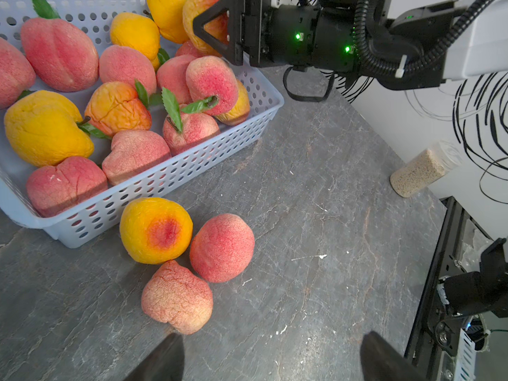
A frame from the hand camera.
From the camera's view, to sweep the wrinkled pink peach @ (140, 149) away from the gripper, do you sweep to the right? no
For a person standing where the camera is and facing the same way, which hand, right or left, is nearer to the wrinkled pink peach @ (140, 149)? left
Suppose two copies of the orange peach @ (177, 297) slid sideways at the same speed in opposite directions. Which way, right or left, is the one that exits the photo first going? left
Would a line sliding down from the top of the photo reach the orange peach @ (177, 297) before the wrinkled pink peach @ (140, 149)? no
